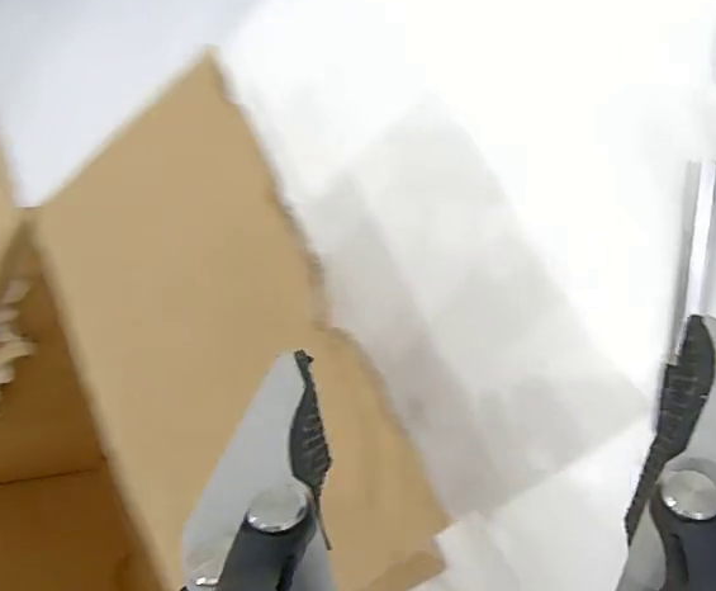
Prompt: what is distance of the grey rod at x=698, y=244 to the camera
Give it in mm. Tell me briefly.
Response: In camera coordinates, the grey rod at x=698, y=244 has a depth of 245 millimetres.

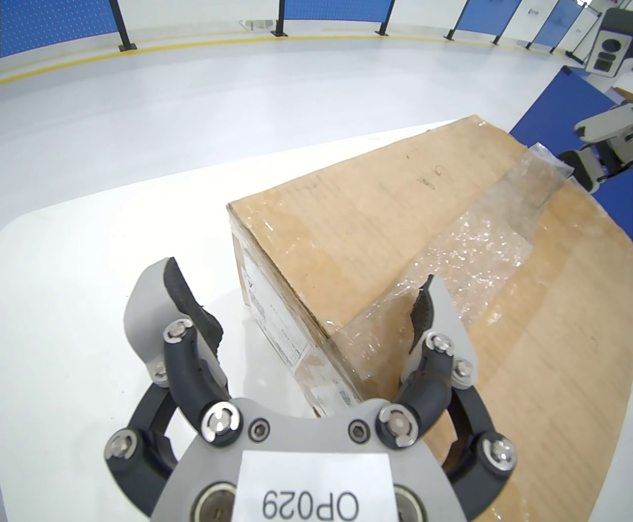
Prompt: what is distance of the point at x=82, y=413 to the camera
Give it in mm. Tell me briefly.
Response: In camera coordinates, the point at x=82, y=413 has a depth of 192 millimetres.

